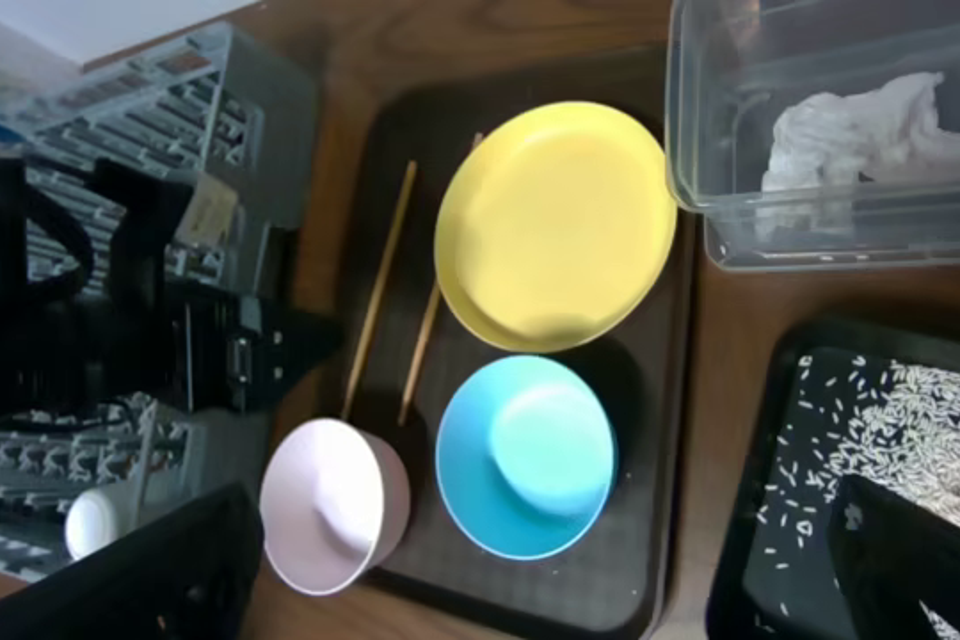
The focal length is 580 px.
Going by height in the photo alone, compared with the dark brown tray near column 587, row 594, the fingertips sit higher.
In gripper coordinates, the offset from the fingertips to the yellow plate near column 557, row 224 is 1.5 centimeters right, 4.1 centimeters down and 33.5 centimeters forward.
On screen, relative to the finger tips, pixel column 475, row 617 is lower.
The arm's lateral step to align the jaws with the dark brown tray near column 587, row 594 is 3.2 centimeters right.
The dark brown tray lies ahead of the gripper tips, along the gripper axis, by 18.1 centimeters.
